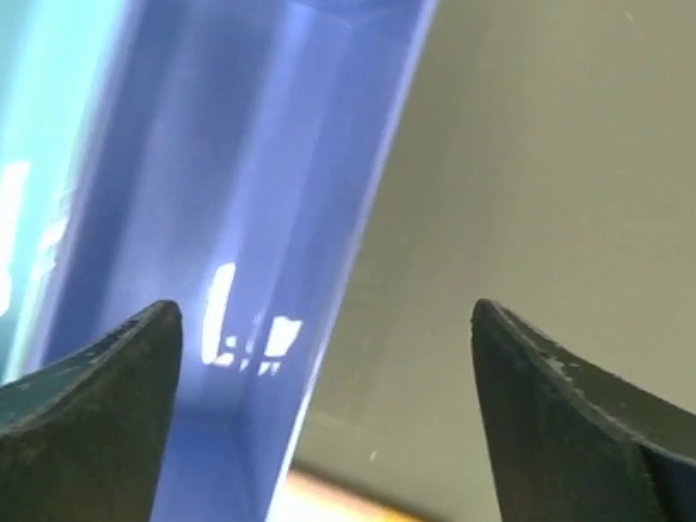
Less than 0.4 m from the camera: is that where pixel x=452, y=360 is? Yes.
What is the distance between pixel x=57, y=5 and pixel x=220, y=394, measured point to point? Around 0.145 m.
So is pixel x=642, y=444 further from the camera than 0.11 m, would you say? No.
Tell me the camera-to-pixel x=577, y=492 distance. 0.086 m from the camera.
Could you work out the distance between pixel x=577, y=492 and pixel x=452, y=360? About 0.187 m apart.
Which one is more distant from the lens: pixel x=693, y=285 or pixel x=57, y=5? It would be pixel x=693, y=285.
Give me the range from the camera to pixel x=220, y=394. Pixel x=220, y=394 sits about 0.249 m away.
